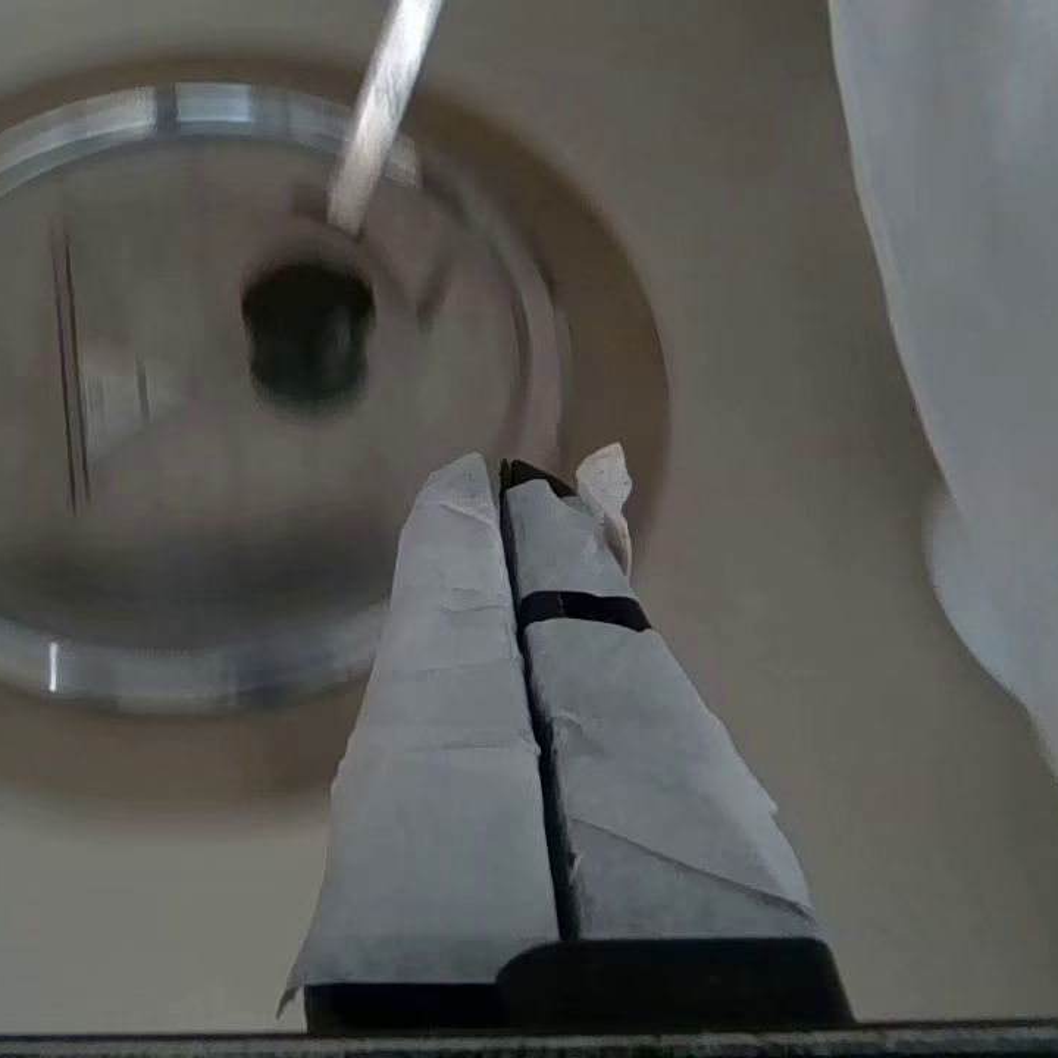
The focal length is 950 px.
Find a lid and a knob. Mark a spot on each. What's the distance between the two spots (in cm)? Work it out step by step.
Lid: at (138, 441), depth ≈ 30.6 cm
Knob: at (309, 331), depth ≈ 29.9 cm
Offset in the image plane ≈ 6.6 cm
Depth offset = 30.6 − 29.9 = 0.7 cm
Distance = √(offset in the image plane² + depth offset²) = √(6.6² + 0.7²) = 6.6 cm
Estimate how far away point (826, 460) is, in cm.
31.8
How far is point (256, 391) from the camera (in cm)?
31.8
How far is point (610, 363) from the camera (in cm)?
33.1
